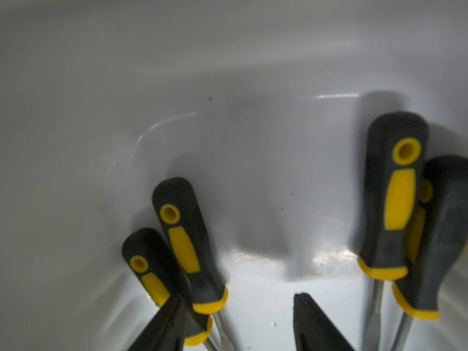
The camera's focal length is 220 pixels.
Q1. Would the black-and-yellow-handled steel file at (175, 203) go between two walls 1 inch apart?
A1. yes

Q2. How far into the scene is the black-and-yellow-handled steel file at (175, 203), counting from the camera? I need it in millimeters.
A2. Around 78 millimeters.

